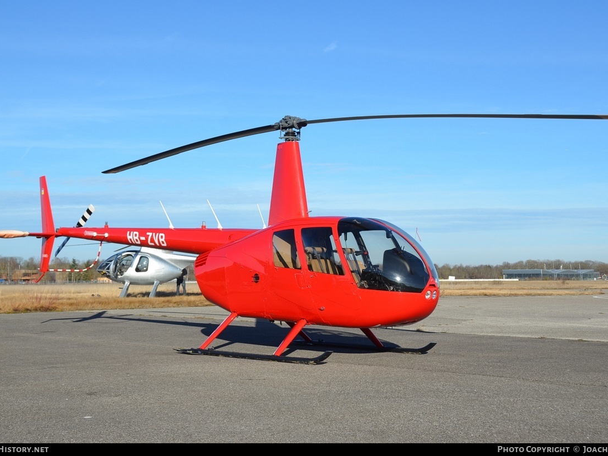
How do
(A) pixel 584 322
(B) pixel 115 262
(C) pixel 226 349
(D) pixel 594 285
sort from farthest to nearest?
1. (D) pixel 594 285
2. (B) pixel 115 262
3. (A) pixel 584 322
4. (C) pixel 226 349

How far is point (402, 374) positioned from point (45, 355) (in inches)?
256

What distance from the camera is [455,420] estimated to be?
5893mm

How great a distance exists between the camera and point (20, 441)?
5172mm

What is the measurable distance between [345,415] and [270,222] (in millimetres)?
6359

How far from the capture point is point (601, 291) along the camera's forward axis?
5077cm

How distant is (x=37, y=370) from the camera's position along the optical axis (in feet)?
30.4

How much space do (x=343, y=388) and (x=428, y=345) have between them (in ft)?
14.7

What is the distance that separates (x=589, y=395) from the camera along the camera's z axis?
7147 millimetres

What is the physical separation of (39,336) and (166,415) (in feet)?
30.9

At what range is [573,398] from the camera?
22.9 ft

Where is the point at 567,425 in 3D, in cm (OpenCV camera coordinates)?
(250, 188, 568)

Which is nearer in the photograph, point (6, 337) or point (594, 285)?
point (6, 337)

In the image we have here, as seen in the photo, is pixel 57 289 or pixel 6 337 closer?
pixel 6 337

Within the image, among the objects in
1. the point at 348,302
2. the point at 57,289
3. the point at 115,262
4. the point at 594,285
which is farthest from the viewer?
the point at 594,285

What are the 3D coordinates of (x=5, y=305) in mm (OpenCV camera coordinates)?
(-12102, 3150, 24551)

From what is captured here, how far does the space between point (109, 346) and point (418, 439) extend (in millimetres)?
8782

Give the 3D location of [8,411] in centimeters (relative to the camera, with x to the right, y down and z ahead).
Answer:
(-313, 195, 640)

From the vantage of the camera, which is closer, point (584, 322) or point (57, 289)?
point (584, 322)

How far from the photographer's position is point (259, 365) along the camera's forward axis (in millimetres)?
9910

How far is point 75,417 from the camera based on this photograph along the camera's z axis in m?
6.12

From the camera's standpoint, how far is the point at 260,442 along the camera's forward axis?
5107 mm

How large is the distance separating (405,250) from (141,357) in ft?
16.5
